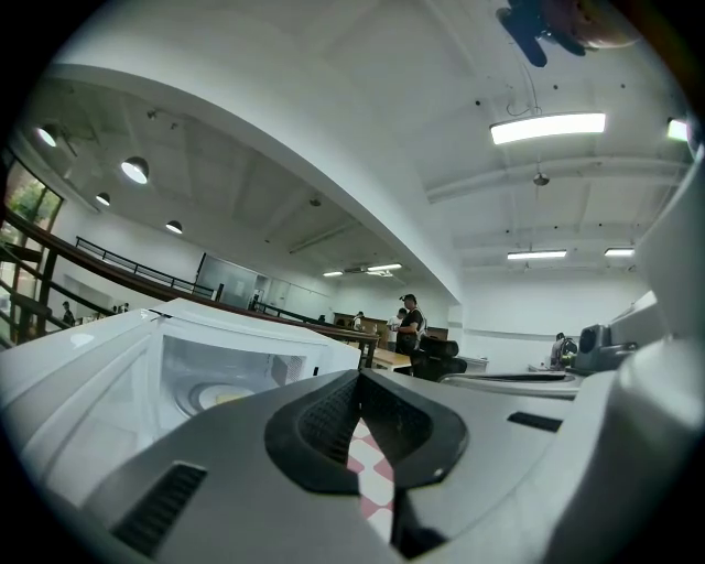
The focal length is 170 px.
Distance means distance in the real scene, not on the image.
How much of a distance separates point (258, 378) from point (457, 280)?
4.56m

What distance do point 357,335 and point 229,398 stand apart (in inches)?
45.19

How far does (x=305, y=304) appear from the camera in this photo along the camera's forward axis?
5.95m

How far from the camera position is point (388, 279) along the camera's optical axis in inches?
230.02

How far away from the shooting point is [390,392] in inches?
3.06

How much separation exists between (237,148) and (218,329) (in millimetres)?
3667

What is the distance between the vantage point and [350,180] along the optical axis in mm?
1404

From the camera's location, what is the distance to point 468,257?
12.709 feet

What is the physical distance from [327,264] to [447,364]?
5.62 metres

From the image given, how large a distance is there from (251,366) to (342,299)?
5.87 metres

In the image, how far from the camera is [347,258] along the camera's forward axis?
5.73 meters

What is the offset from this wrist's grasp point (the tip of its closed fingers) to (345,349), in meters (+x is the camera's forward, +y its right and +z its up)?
(0.279, -0.031, -0.099)

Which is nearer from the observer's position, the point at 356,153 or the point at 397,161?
the point at 356,153

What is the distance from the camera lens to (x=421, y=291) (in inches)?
200.63

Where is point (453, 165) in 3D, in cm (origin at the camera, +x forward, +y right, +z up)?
(202.1, 152.0, 187.8)

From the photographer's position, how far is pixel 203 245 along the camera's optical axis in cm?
387.2

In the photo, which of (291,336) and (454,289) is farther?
(454,289)

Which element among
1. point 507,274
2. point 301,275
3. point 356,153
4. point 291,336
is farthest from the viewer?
point 301,275

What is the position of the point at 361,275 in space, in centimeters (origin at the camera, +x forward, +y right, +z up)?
(635.9, 27.4, 42.7)

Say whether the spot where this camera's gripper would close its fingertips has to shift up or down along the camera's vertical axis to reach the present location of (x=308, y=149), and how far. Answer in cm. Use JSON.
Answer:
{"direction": "up", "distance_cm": 116.4}

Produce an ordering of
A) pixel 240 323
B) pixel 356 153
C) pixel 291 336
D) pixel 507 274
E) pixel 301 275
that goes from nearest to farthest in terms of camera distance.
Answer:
pixel 240 323
pixel 291 336
pixel 356 153
pixel 507 274
pixel 301 275

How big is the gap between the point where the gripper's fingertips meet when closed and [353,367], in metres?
0.33

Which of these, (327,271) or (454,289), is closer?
(454,289)

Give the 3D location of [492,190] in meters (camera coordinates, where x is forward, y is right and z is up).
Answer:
(1.949, 2.162, 1.524)

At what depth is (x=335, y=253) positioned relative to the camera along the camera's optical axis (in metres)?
5.59

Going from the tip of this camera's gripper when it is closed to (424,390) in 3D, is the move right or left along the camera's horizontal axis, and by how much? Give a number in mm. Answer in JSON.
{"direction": "right", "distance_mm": 27}

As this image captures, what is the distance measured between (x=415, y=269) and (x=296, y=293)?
441.1cm
